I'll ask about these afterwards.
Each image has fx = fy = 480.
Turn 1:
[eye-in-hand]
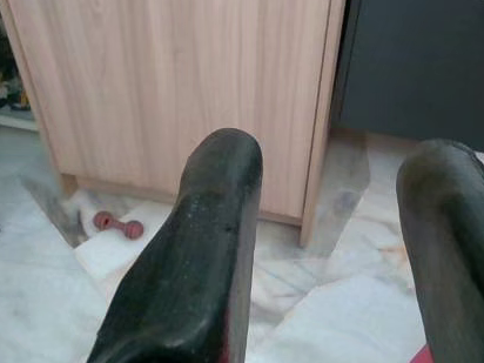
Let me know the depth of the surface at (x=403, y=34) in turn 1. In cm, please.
82.5 cm

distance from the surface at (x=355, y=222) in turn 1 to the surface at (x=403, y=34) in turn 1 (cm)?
44.4 cm

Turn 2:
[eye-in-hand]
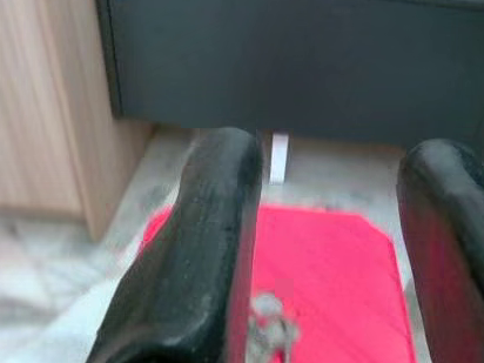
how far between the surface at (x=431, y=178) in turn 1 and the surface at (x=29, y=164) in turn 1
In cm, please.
124.1 cm

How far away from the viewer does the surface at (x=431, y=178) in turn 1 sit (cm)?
8.6 cm

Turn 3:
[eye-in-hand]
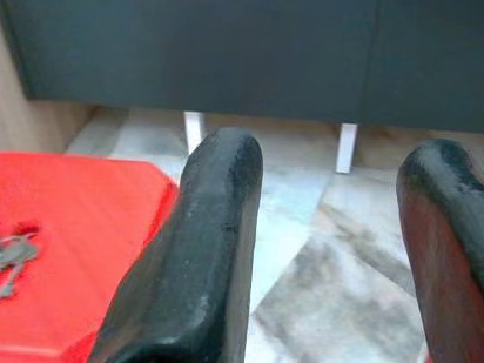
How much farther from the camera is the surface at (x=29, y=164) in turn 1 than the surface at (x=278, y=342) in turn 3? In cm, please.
28.9 cm

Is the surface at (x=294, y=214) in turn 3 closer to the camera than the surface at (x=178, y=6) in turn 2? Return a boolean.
false

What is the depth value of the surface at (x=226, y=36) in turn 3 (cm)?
95.8 cm

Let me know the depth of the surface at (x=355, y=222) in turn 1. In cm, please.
108.3 cm

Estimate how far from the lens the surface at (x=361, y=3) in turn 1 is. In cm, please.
80.9 cm

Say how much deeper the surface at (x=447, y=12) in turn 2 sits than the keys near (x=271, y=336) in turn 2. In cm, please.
40.5 cm

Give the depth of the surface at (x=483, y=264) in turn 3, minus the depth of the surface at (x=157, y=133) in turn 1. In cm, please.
-85.4 cm

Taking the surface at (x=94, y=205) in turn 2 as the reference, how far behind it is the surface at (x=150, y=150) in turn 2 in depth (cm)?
31.0 cm

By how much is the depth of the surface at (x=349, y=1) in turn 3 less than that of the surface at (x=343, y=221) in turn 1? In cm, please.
21.3 cm

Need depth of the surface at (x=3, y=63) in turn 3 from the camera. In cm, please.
104.9 cm

